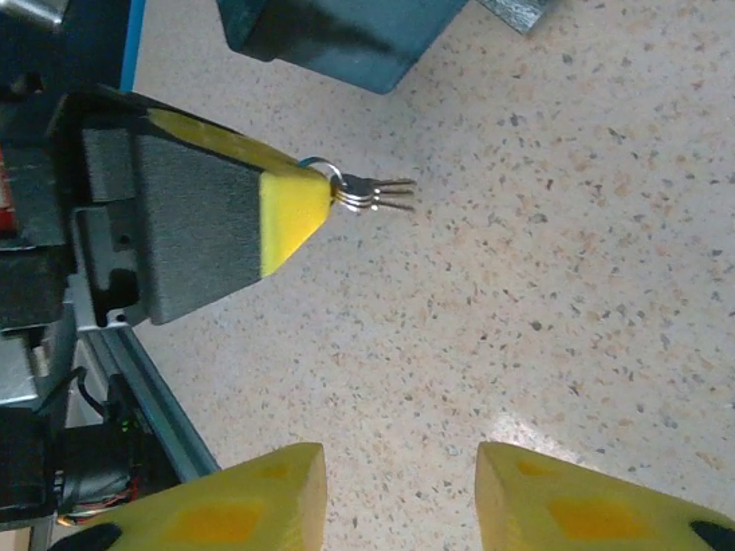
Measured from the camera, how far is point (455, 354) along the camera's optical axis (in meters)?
0.205

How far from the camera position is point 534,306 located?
0.178m

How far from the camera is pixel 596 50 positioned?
164 millimetres

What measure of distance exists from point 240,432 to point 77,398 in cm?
46.4

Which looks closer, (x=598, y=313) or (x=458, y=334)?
(x=598, y=313)

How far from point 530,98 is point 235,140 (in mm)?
103

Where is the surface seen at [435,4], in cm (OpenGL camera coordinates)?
(2.7, 10.7, -20.4)

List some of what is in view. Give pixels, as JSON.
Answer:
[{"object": "key", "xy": [378, 193]}]

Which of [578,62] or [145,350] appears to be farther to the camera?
[145,350]

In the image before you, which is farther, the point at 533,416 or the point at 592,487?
the point at 533,416

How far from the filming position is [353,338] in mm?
255

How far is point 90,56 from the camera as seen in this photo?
25.29 inches

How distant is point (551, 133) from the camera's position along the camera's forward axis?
0.577ft

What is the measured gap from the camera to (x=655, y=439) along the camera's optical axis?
0.145 m

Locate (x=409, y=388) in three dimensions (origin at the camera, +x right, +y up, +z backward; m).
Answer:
(0.018, -0.048, -0.224)

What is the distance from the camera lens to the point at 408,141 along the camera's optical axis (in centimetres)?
23.2

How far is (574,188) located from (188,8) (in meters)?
0.422

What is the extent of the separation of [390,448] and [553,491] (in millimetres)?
169
